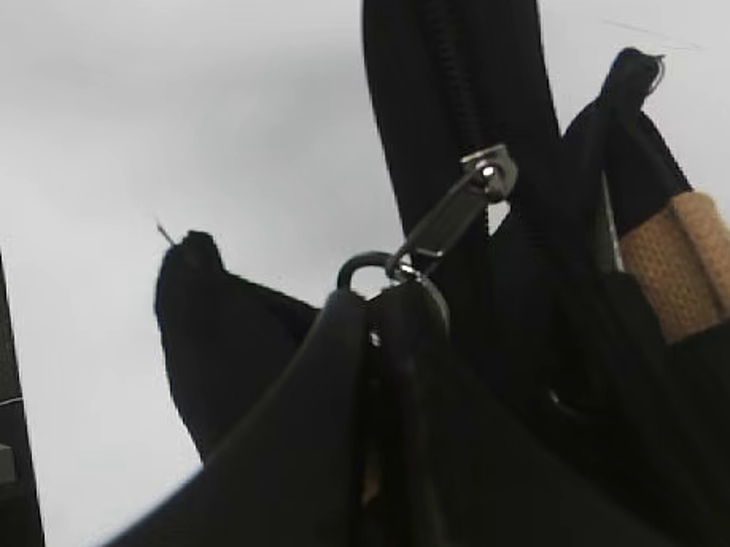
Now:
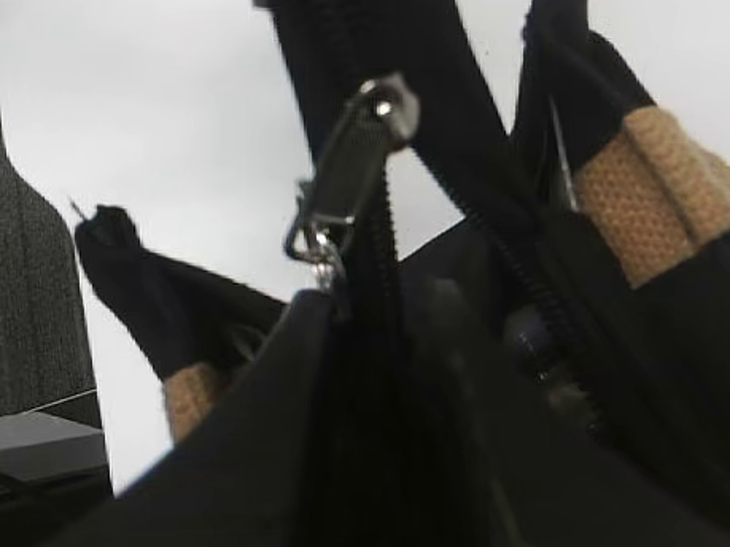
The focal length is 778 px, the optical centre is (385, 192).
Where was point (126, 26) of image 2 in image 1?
[79, 37]
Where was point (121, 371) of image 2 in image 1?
[73, 388]
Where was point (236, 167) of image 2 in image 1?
[193, 185]
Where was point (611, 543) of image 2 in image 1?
on the gripper
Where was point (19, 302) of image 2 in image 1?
out of view
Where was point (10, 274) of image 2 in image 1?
out of view
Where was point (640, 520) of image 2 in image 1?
on the gripper
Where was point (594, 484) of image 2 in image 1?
on the gripper
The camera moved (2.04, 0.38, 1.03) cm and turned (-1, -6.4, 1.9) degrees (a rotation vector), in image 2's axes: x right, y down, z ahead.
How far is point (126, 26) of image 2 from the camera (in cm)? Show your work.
Same point in image 1: (79, 37)
Lens distortion: small
Without the rotation = (79, 37) rotated by (1, 6.4, -1.9) degrees = (170, 37)
Shift in x = 170 - 126 = 44 px
Pixels from centre = 170 - 385 = -215 px
Depth = (focal length · move right - pixels from centre · move ahead) / shift = (778 · 2.04 - (-215) · 1.03) / 44 = (1587.12 - (-221.45)) / 44 = 1808.57 / 44 = 41.1 cm
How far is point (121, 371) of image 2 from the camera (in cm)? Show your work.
Same point in image 1: (73, 388)
Lens distortion: small
Without the rotation = (73, 388) rotated by (1, 6.4, -1.9) degrees = (177, 375)
Shift in x = 177 - 121 = 56 px
Pixels from centre = 177 - 385 = -208 px
Depth = (focal length · move right - pixels from centre · move ahead) / shift = (778 · 2.04 - (-208) · 1.03) / 56 = (1587.12 - (-214.24)) / 56 = 1801.36 / 56 = 32.2 cm
